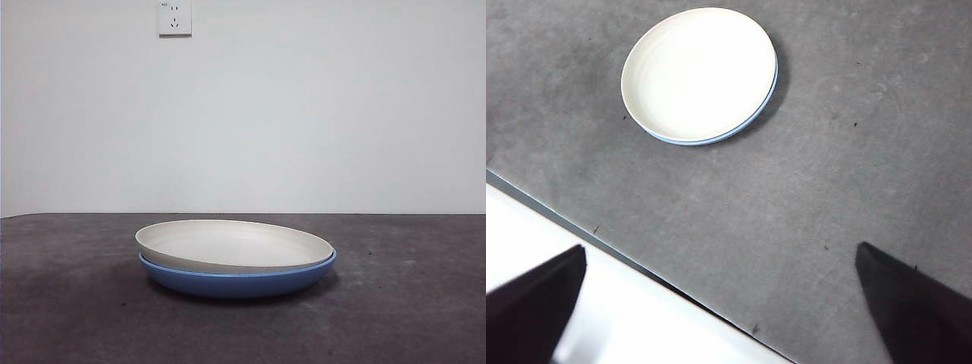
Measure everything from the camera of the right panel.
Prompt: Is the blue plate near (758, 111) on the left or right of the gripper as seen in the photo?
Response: Right

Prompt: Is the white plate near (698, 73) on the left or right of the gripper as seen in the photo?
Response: Left

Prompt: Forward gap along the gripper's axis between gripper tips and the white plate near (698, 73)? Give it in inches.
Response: 16.1 in

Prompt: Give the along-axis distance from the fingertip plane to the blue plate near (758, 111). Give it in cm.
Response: 33.3 cm

